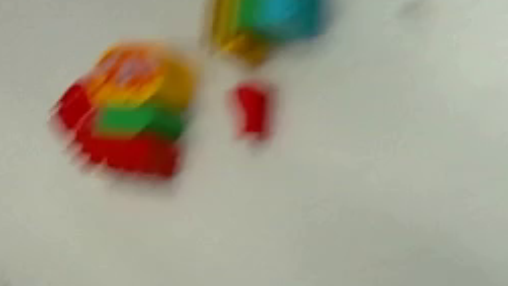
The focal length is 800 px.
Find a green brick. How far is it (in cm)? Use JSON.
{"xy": [118, 122], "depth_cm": 50.4}
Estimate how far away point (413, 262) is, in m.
0.40
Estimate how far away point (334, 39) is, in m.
0.45
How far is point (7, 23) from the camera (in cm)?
62.9
